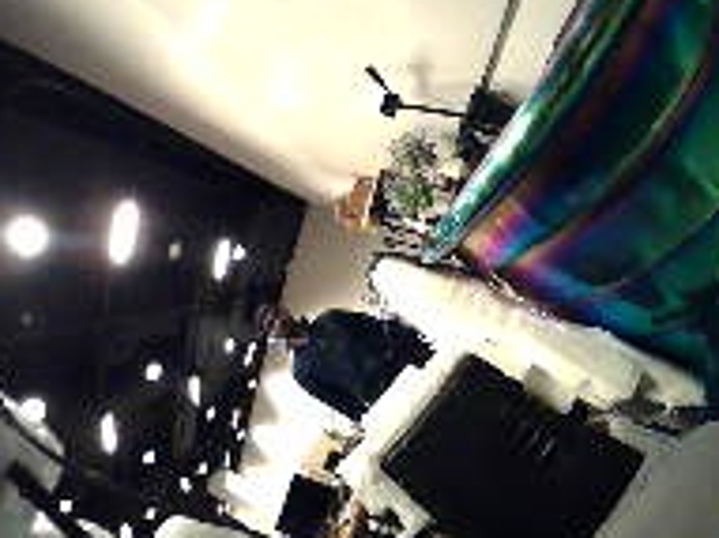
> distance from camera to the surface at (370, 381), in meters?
1.49 metres.
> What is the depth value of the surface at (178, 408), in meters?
4.03 metres.
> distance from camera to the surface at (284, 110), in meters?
1.60 metres.
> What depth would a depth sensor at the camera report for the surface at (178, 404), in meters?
4.03 metres.
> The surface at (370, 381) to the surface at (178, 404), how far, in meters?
4.25 metres.
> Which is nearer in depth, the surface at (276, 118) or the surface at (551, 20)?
The surface at (551, 20).
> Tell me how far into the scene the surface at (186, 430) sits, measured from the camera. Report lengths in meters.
4.07 metres.
